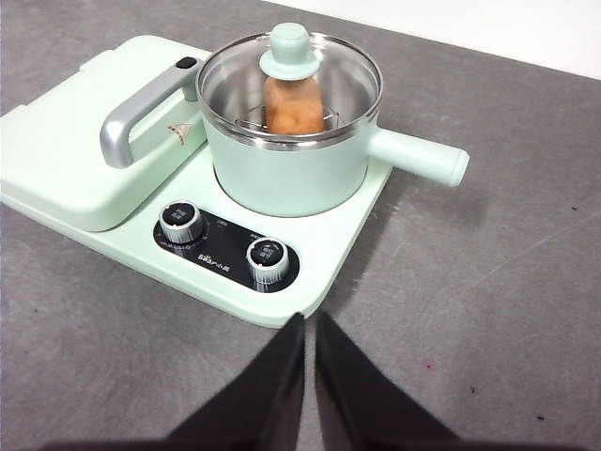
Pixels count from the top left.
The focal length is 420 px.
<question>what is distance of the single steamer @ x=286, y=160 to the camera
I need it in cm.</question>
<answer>33.1 cm</answer>
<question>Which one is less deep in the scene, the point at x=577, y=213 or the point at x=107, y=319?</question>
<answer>the point at x=107, y=319</answer>
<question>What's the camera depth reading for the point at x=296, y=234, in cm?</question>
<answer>37.2 cm</answer>
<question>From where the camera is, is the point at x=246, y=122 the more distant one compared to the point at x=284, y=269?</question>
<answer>yes</answer>
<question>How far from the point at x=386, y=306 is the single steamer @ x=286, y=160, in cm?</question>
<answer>16.6 cm</answer>
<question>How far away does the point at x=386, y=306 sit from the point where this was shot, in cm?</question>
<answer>39.1 cm</answer>
